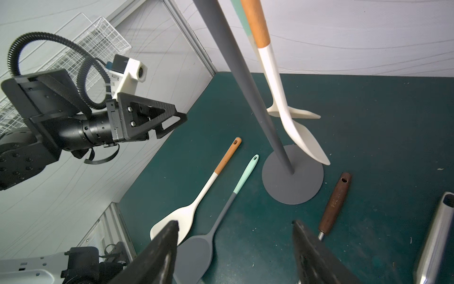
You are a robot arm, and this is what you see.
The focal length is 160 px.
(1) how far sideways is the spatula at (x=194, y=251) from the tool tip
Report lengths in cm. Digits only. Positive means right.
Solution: -9
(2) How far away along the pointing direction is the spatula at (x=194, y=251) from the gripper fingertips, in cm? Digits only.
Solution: 16
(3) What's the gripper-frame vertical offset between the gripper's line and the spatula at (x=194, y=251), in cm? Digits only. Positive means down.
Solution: 31
